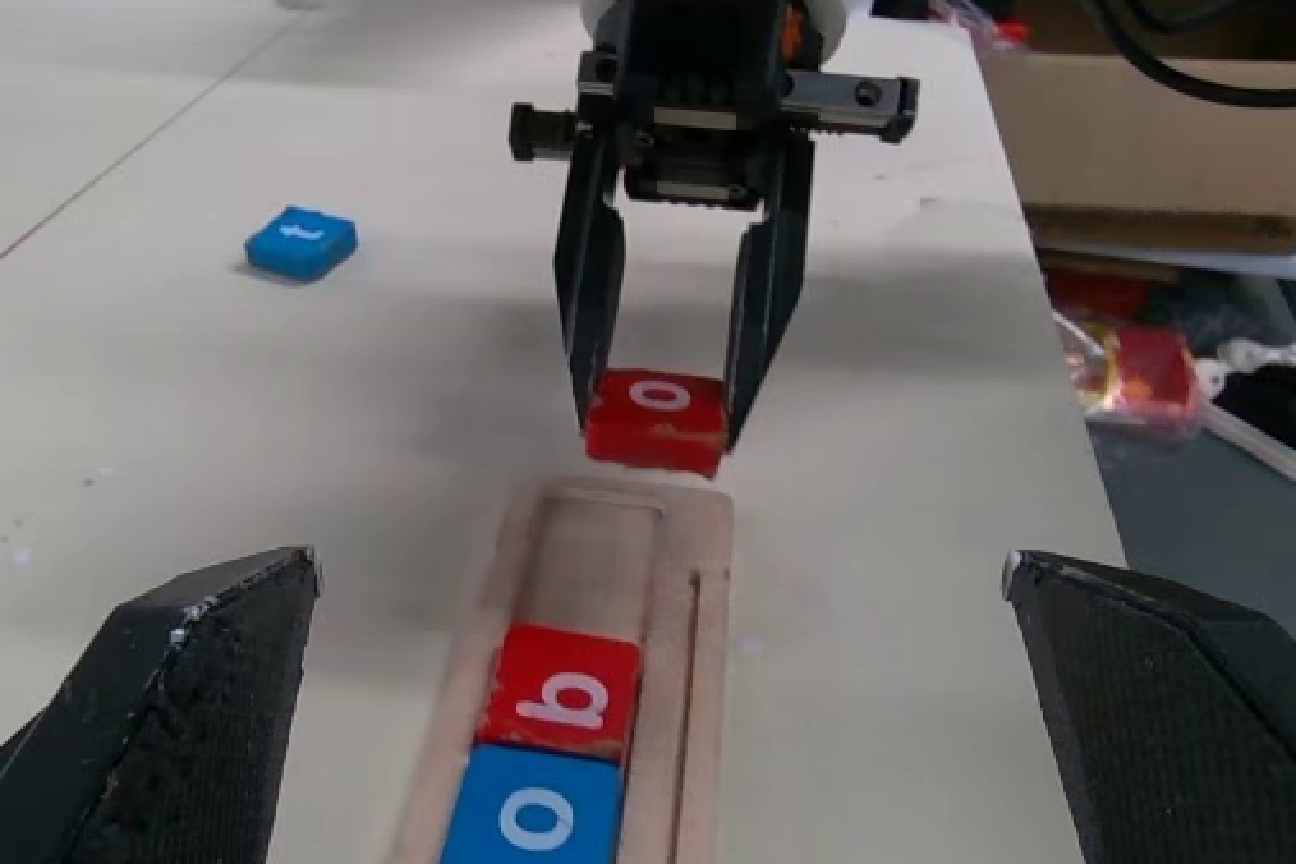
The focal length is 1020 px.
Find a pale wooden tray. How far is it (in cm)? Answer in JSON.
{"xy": [627, 561], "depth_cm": 25.2}
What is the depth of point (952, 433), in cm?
29.9
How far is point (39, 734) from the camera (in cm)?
6.5
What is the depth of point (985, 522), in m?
0.270
